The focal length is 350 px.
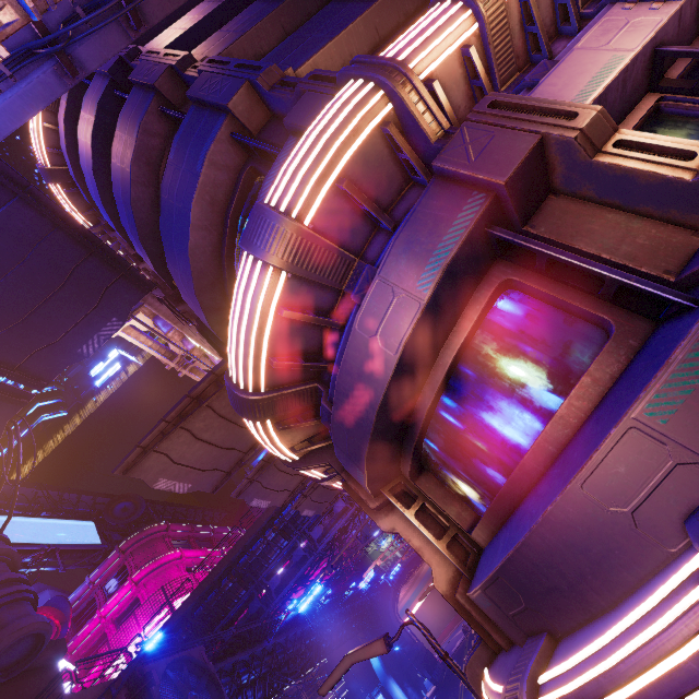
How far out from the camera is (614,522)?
7.88 feet

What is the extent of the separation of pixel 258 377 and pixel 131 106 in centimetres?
731

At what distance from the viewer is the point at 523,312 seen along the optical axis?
344 cm

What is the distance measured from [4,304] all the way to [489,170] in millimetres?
10364

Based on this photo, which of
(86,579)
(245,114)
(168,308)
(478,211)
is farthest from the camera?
(86,579)

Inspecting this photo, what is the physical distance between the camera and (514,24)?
4426mm

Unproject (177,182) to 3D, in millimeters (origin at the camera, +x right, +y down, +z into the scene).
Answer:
(-3043, -2947, 6184)

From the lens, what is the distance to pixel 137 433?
76000mm

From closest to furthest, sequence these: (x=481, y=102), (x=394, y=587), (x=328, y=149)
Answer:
1. (x=481, y=102)
2. (x=328, y=149)
3. (x=394, y=587)

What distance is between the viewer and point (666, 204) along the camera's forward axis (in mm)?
2674

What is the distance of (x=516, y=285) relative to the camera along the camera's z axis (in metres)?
3.43

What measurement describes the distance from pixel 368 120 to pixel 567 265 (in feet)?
8.43

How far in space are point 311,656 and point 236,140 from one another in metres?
40.7

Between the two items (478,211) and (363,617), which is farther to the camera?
(363,617)

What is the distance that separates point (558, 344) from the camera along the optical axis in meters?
3.23

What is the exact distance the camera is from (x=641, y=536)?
2307 mm

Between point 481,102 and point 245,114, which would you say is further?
point 245,114

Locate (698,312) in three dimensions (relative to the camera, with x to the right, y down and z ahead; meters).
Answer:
(2.26, -0.24, 2.26)

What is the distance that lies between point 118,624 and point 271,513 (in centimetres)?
3113

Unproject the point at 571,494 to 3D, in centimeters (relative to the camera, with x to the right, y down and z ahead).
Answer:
(162, 106, 255)

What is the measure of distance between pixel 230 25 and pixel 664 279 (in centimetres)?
1041

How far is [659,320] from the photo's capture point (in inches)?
106

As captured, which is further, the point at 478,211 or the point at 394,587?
the point at 394,587
